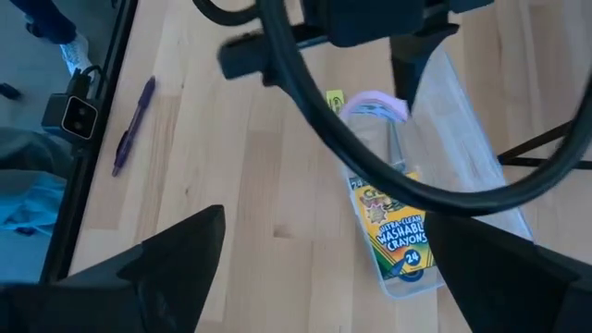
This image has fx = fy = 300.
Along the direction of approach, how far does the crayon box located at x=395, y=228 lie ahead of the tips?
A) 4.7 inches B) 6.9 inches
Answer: B
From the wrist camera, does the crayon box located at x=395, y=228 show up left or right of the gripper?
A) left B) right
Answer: B
